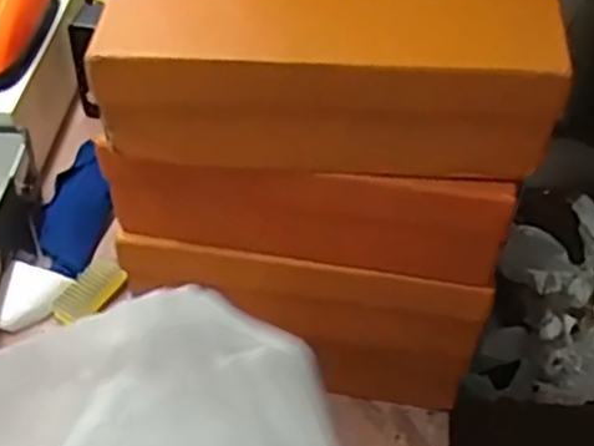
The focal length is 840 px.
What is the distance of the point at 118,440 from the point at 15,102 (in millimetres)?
681

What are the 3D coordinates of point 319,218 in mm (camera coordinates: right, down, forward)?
(15, -3, 595)

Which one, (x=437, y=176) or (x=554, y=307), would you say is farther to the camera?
(x=554, y=307)

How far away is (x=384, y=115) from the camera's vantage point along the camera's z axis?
0.52m

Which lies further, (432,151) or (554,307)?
(554,307)

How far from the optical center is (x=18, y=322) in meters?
0.79

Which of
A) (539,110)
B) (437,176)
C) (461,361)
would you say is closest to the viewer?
(539,110)

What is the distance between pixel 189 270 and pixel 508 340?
0.71 metres

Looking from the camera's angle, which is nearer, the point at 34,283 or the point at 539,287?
the point at 34,283

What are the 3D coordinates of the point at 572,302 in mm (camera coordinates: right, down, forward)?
(411, 119, 1270)

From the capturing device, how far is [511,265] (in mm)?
1289

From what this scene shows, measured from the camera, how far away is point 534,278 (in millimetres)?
1286

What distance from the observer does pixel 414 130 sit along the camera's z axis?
525 mm

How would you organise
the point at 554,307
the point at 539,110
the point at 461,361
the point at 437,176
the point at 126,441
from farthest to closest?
the point at 554,307 > the point at 461,361 > the point at 437,176 > the point at 539,110 > the point at 126,441

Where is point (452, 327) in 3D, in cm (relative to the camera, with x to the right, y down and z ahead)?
(11.9, 8.0, 64.6)

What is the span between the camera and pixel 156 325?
294 millimetres

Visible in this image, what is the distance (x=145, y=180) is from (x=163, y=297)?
29.5 centimetres

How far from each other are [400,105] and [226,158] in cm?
12.4

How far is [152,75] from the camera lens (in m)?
0.52

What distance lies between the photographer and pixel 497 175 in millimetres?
549

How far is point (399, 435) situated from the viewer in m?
0.73

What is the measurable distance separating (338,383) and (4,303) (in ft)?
1.09

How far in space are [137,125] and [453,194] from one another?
0.21m
